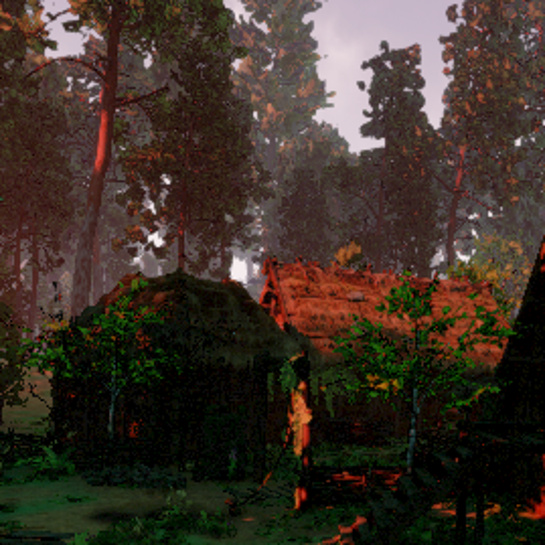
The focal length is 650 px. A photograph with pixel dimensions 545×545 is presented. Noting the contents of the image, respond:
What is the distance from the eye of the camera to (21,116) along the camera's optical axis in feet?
211

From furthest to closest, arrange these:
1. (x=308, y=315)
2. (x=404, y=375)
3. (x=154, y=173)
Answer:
(x=154, y=173)
(x=308, y=315)
(x=404, y=375)

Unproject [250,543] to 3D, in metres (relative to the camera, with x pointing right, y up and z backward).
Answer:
(-0.40, -5.26, -12.41)

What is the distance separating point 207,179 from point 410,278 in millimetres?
32382

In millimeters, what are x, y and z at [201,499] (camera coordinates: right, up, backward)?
(-1667, -5663, -16311)

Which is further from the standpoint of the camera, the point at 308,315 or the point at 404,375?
the point at 308,315

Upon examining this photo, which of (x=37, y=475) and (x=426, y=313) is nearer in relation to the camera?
(x=426, y=313)

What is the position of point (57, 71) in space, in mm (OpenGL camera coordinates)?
(-23191, 22318, -85770)

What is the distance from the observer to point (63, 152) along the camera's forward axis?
89.6 metres

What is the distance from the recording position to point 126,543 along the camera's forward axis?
11.7m

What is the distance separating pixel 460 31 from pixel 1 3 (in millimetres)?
43680

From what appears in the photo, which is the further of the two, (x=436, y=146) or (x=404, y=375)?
(x=436, y=146)

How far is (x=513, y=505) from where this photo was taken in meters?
14.8

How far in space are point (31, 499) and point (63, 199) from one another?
55.5 meters

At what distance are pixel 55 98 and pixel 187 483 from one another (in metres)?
65.3

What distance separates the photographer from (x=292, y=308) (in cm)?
2950

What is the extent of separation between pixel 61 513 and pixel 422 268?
5773 cm

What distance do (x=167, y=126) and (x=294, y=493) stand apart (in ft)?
174

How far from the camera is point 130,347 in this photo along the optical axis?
2246 cm

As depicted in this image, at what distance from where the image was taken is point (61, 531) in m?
13.4

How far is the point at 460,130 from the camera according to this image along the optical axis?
7266cm

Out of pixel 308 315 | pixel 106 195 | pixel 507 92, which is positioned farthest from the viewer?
pixel 106 195

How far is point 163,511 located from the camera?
13814mm
